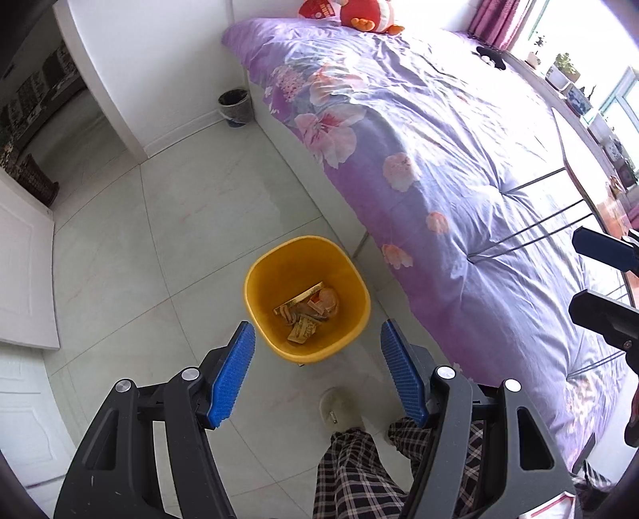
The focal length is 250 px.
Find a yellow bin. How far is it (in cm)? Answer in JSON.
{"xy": [302, 262], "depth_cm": 56.0}
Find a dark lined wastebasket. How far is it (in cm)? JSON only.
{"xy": [236, 109], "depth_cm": 91.7}
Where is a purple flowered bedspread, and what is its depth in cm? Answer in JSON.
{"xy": [422, 135], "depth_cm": 44.4}
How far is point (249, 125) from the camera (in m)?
1.058
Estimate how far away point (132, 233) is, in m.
0.839
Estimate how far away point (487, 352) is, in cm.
34.4
